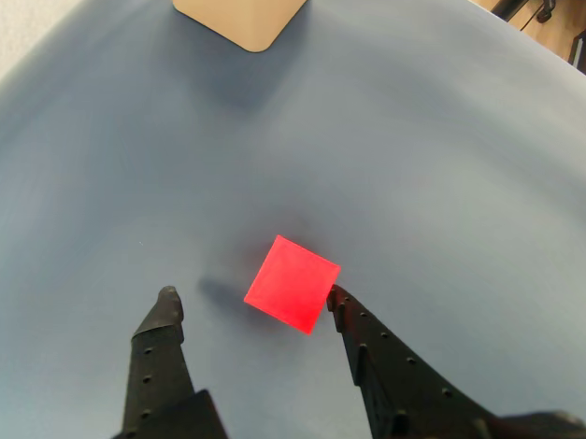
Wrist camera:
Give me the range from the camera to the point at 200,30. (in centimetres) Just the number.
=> 17.5
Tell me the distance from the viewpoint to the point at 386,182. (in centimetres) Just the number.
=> 16.8
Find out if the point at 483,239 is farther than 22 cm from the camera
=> no
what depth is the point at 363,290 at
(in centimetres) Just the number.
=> 15.2
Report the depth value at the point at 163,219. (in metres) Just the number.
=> 0.147
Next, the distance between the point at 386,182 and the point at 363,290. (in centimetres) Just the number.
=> 7.8
